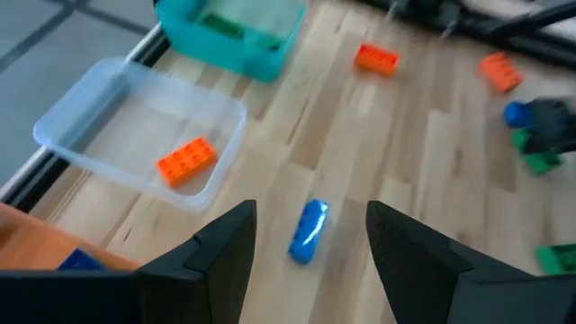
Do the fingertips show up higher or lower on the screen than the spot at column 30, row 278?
higher
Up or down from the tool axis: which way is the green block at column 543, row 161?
down
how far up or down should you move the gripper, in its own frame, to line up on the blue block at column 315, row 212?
down by 101 mm
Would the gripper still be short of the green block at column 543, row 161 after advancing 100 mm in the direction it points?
yep
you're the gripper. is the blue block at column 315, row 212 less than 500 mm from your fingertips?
yep
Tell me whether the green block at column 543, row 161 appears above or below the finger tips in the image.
above
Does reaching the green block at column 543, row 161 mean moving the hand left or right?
right
